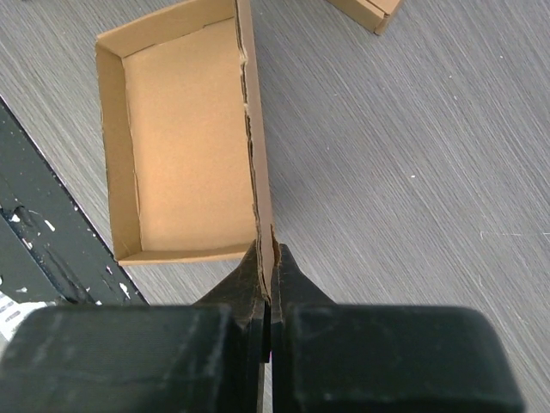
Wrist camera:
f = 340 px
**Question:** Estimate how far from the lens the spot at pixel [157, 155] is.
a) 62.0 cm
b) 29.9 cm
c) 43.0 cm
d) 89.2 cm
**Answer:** b)

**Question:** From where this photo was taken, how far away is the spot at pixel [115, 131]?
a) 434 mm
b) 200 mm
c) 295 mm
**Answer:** c)

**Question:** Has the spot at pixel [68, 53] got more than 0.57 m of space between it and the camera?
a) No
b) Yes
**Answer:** a)

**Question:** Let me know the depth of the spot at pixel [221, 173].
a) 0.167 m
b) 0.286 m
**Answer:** b)

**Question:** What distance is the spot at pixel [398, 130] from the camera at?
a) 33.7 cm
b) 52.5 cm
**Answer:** a)

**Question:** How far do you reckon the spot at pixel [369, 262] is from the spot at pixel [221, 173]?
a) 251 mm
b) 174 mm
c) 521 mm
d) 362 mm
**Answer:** b)

